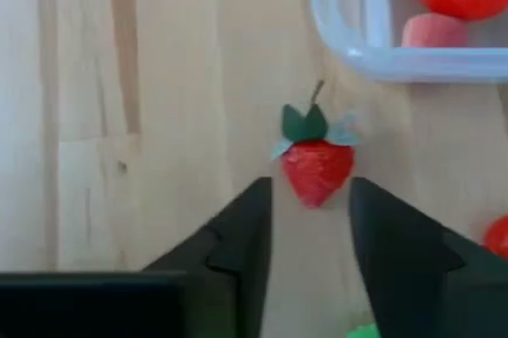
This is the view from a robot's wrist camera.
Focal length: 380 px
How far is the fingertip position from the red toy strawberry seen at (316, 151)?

4.8 centimetres.

